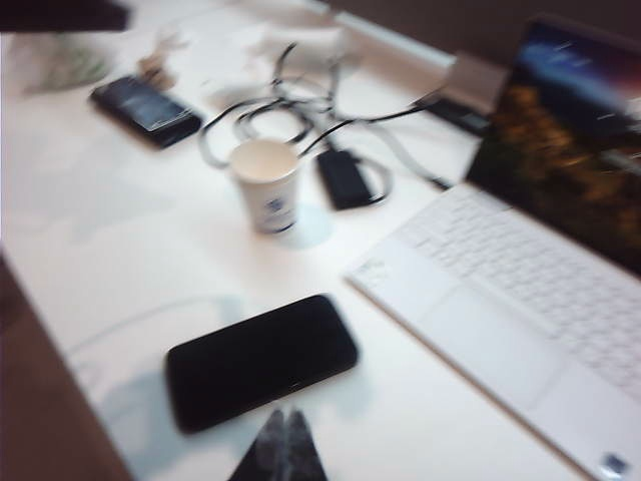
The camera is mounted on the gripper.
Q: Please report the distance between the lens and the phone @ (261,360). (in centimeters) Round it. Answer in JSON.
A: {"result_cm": 40}
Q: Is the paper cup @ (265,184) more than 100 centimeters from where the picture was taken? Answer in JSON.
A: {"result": false}
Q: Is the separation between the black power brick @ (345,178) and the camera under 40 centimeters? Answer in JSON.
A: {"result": false}
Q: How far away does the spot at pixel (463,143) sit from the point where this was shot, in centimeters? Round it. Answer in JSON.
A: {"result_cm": 63}
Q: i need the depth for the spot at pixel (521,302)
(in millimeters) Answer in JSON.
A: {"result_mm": 440}
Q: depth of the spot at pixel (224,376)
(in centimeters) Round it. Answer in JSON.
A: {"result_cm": 39}
